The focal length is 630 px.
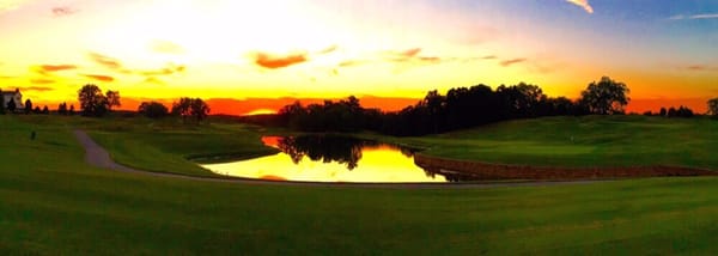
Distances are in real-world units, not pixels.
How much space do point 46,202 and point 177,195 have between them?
4.59m

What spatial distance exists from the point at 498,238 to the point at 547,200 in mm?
6454

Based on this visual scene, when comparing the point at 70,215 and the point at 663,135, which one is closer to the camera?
the point at 70,215

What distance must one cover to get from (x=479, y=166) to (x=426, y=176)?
5.55 meters

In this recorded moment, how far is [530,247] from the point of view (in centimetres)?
1200

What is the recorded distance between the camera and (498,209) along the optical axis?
17.6m

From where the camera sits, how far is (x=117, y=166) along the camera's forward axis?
31828 millimetres

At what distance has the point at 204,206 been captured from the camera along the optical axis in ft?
55.4

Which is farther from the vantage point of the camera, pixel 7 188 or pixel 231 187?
pixel 231 187

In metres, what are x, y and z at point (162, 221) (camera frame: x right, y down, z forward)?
(-4.29, 2.05, 13.76)

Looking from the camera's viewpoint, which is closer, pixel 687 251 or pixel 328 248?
pixel 687 251

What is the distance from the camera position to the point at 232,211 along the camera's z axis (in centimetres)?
1645

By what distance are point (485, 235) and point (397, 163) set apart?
44776 mm

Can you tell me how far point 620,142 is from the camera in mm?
67375

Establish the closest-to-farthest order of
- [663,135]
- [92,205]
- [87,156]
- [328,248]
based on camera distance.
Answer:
[328,248] < [92,205] < [87,156] < [663,135]

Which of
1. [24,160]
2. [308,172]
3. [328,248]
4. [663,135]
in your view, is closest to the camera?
[328,248]

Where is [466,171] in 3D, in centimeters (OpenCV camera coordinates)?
(826, 337, 4862)

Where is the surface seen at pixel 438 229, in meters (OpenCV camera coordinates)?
(1.88, 2.39, 14.88)

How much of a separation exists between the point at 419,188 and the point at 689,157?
2944 cm

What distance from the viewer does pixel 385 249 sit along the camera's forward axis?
12.8 meters

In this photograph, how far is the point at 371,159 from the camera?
63.1m

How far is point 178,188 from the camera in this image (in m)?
20.6

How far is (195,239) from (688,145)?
50.2 meters
